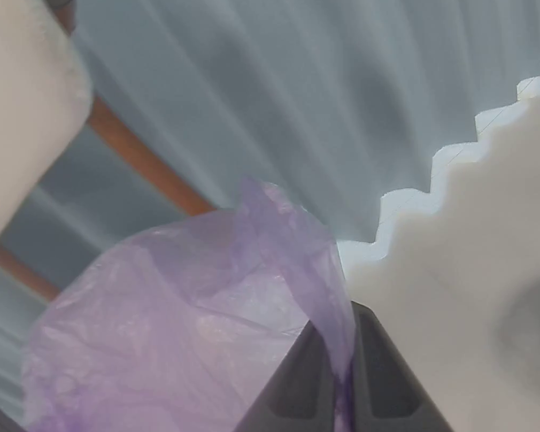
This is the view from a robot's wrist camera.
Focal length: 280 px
The distance between the camera and the spot at (369,154) comes out to 621 mm.
Measured from the camera, the spot at (477,93) is 599 mm away.
From the viewpoint of this photo, the spot at (97,170) is 444 mm away.
The z-distance from the camera to the spot at (426,63) is 506 mm.
Along the camera's viewing axis, the spot at (477,231) is 525 mm out.
From the lens, the spot at (528,17) is about 432 mm away.
The spot at (493,239) appears at a camera distance of 488 mm.
